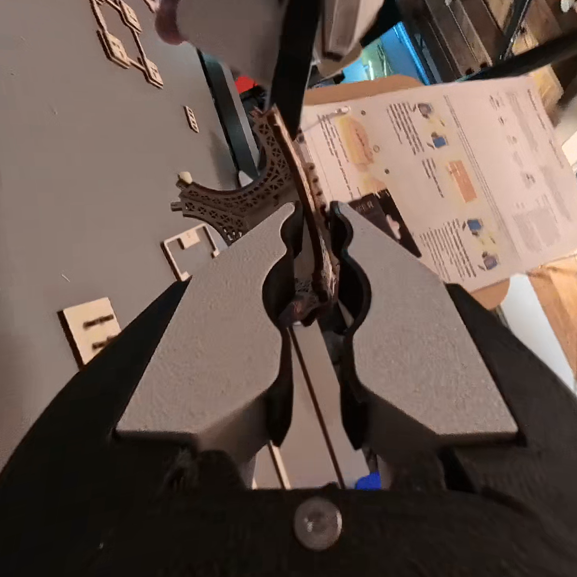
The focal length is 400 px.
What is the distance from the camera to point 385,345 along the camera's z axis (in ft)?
0.260

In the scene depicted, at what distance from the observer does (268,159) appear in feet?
0.468

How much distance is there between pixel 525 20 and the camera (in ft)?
12.970

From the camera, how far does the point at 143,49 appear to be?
393mm

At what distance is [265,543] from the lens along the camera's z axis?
5.2cm

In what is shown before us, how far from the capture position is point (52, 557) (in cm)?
5.7

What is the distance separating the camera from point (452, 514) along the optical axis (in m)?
0.053

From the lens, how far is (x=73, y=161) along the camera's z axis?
0.241 meters

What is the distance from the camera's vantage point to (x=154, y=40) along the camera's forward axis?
1.399ft
